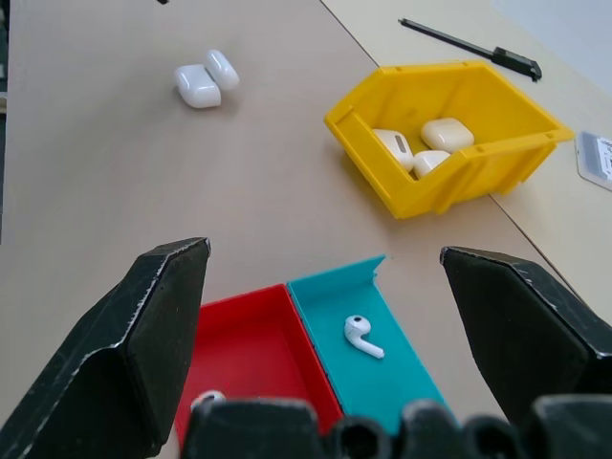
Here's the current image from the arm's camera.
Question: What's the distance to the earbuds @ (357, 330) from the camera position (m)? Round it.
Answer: 0.23 m

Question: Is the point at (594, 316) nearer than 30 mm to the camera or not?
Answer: no

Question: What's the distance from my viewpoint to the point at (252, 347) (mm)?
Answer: 221 mm

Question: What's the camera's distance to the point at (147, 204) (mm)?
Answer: 272 mm

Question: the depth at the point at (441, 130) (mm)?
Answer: 382 mm

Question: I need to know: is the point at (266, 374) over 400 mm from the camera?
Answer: no

